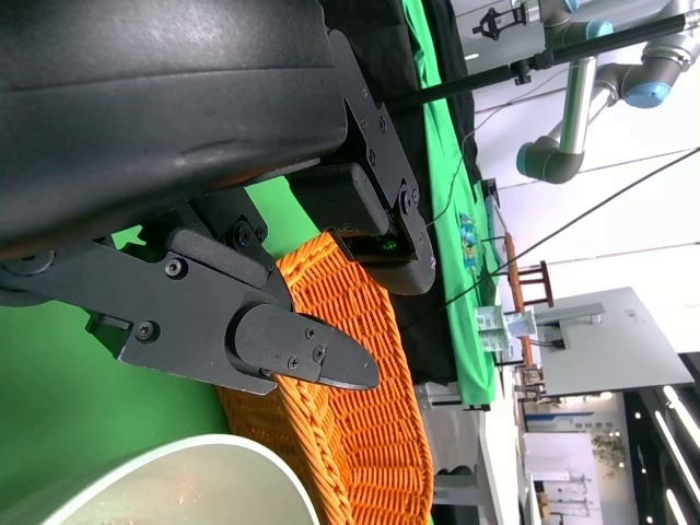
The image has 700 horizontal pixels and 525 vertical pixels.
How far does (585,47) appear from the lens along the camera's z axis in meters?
0.638

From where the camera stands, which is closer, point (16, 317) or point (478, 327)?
point (16, 317)

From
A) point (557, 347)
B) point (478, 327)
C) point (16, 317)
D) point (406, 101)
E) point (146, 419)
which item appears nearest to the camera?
point (16, 317)

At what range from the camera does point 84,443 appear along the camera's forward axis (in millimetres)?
208

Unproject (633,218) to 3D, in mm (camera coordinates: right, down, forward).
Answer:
(1176, -192, 1803)

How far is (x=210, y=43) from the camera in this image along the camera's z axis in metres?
0.060

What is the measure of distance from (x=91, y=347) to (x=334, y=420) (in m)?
0.253

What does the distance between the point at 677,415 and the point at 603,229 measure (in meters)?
4.205

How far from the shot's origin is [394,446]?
1.403 ft

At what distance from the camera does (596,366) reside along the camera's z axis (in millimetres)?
1224

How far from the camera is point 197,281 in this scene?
0.083 metres

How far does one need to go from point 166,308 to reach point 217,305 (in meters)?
0.011

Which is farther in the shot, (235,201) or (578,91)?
(578,91)

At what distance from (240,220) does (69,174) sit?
6.0 centimetres

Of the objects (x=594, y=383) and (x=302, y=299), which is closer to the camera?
(x=302, y=299)

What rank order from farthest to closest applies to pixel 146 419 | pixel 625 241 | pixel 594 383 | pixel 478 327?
pixel 625 241
pixel 594 383
pixel 478 327
pixel 146 419

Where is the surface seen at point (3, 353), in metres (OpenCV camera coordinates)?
(-0.155, 0.040, 0.185)

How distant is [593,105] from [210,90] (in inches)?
65.64

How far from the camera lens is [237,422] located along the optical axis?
291 mm

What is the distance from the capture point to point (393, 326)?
0.406 meters

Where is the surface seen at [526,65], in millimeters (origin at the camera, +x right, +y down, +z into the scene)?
(263, -308, 660)

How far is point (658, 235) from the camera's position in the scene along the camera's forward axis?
1790 millimetres

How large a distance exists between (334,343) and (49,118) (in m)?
0.080
